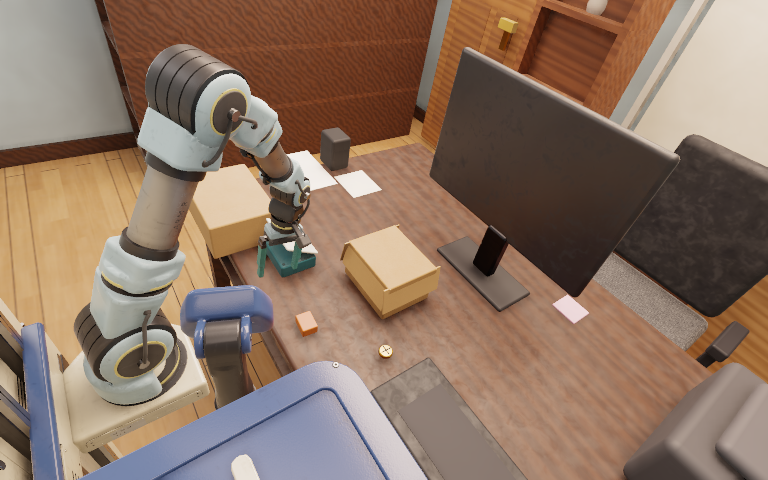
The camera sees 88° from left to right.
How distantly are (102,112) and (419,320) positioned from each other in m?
2.74

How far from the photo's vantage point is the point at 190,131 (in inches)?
19.35

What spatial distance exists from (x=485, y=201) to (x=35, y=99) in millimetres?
2832

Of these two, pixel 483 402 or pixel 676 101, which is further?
pixel 676 101

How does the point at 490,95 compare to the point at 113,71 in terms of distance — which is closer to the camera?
the point at 490,95

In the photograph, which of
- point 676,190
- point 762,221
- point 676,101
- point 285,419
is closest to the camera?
point 285,419

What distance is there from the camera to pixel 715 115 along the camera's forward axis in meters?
2.05

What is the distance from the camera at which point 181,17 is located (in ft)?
6.99

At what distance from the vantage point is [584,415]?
41.74 inches

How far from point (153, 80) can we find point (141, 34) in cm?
207.8

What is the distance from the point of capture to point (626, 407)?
1.10m

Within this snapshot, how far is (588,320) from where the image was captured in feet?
4.31

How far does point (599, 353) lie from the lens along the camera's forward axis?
48.02 inches

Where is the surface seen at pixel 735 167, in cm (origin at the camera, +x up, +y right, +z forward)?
(26.5, 128.4, 145.3)

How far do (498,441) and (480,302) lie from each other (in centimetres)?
43.7

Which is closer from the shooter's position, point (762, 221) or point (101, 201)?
point (762, 221)

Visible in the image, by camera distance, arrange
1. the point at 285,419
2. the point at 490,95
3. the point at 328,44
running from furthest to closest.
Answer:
1. the point at 328,44
2. the point at 490,95
3. the point at 285,419

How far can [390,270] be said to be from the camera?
114.7cm

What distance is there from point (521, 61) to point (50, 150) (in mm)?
3060

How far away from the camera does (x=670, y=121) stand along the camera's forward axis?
7.282ft

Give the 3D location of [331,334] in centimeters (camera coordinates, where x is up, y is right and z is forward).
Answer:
(-26.7, -14.9, 112.5)

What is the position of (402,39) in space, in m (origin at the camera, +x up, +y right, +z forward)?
(1.522, 0.140, 3.020)

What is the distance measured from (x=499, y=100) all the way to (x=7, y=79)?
2840mm
